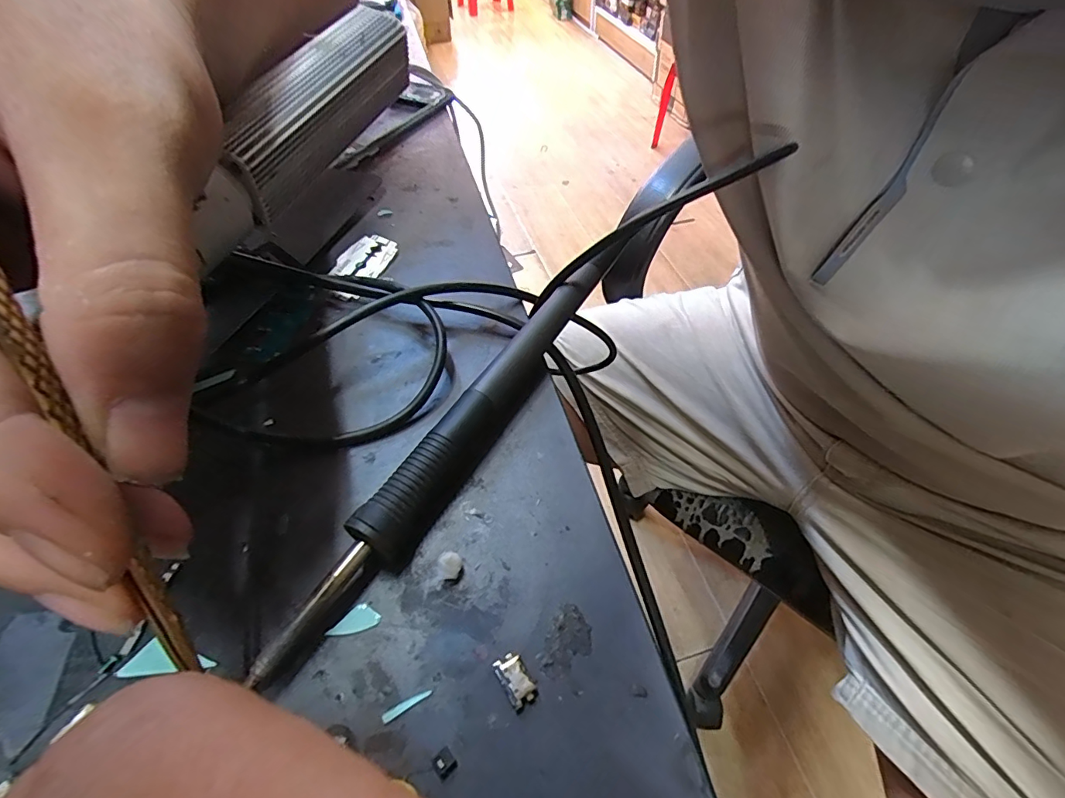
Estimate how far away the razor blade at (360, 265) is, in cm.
22.3
